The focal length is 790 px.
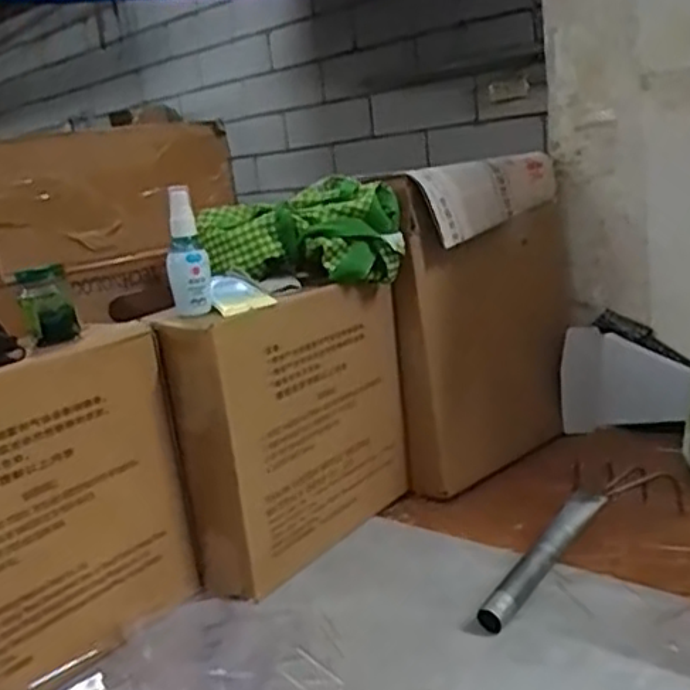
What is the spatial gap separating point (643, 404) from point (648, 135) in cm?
36.5

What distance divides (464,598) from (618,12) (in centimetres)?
76.5

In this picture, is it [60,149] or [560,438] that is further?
[560,438]

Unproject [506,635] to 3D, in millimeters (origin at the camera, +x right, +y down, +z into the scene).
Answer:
(135, 243, 669)

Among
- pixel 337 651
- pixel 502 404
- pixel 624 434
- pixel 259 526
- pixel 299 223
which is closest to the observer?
pixel 337 651

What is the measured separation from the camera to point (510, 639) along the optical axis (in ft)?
2.180

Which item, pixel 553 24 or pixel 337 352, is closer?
pixel 337 352

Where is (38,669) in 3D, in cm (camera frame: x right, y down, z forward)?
(-25.3, 26.8, 65.4)

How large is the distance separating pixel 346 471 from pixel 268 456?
12.7 cm

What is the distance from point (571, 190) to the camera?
3.669 ft

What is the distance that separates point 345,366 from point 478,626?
0.301 meters

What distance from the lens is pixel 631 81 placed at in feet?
3.396

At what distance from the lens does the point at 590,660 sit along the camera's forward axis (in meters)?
0.624

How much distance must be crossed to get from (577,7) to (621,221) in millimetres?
291

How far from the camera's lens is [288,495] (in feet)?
2.591

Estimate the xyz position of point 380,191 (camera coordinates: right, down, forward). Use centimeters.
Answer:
(3.8, -16.7, 85.9)

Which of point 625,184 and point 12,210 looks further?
point 625,184

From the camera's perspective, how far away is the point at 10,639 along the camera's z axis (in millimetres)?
634

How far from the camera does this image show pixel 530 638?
663mm

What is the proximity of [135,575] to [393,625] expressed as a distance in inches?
9.37

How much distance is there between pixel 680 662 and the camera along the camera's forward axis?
608 millimetres

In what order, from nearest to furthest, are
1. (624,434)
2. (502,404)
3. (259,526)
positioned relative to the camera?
(259,526) < (502,404) < (624,434)

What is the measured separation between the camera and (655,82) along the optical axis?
1014mm
